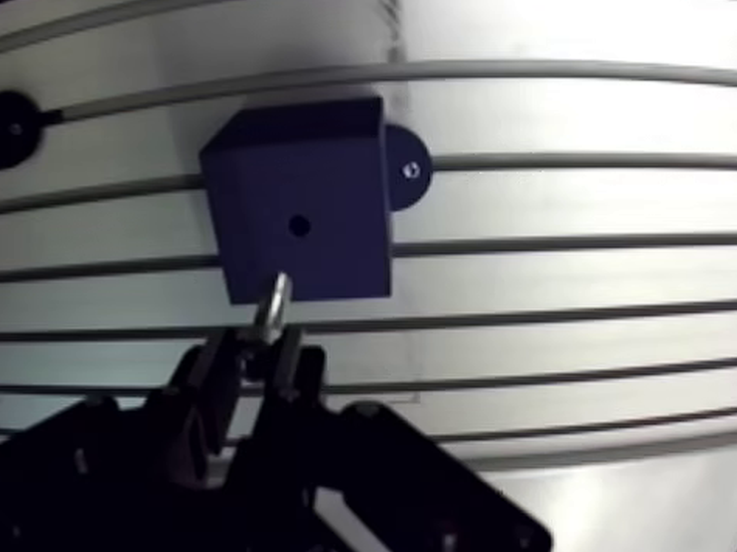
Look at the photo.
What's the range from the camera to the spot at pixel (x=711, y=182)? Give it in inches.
Approximately 11.8 inches.
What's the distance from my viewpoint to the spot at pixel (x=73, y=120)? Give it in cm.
Around 29.8 centimeters.
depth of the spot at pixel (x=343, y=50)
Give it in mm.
Somewhere near 277 millimeters.
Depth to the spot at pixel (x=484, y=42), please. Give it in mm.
Roughly 272 millimeters from the viewpoint.
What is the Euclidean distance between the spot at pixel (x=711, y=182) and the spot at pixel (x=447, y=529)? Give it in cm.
That's roughly 29.5 centimeters.
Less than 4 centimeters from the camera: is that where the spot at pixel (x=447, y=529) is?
No.
